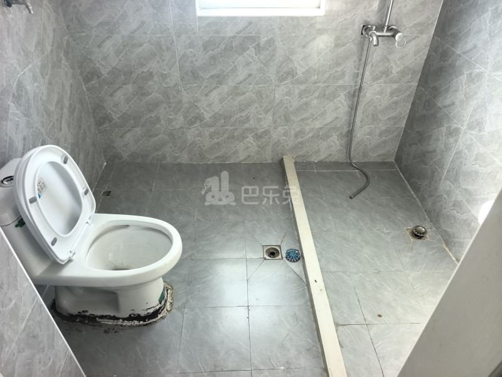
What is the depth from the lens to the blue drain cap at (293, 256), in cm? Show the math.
Edges: (285, 255), (300, 255)
Real size parallel to the image plane ≈ 8.4 cm
Size in pixels = 300 − 285 = 15 px
Focal length ≈ 350 px
Depth = focal length × real size ÷ size in pixels = 350 × 8.4 ÷ 15 = 196.0 cm
